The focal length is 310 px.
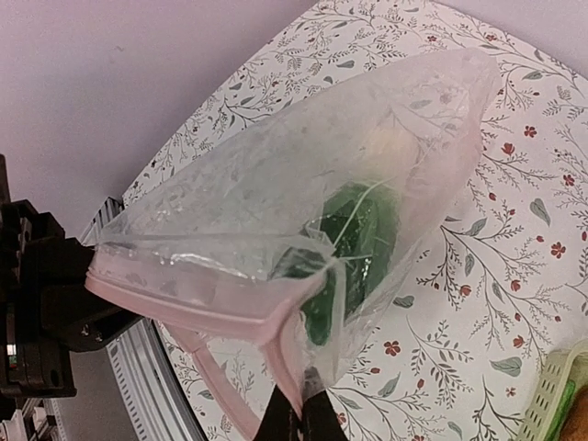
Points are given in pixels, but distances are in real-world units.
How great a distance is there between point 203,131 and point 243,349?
1.302ft

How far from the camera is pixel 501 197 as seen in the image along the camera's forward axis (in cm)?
28.4

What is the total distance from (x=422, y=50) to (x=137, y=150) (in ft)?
1.99

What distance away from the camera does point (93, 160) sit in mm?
587

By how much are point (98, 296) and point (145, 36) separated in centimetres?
56.7

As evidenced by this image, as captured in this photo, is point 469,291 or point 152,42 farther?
point 152,42

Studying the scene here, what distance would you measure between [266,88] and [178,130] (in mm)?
218

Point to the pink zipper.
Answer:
(184,299)

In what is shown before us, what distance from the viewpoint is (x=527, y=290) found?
242mm

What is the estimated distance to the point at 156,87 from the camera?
56.9 cm

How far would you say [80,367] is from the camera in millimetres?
524

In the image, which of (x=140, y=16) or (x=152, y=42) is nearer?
(x=140, y=16)

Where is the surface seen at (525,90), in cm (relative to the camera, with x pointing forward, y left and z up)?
(30.0, -29.3, 16.2)

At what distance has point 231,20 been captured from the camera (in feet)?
1.82

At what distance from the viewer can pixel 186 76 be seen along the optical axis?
1.933ft

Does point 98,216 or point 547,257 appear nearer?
point 547,257

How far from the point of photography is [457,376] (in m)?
0.25

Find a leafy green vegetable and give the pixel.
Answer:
(356, 241)

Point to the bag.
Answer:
(266,175)

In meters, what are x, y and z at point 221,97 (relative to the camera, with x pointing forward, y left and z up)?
(0.573, 0.145, 0.236)
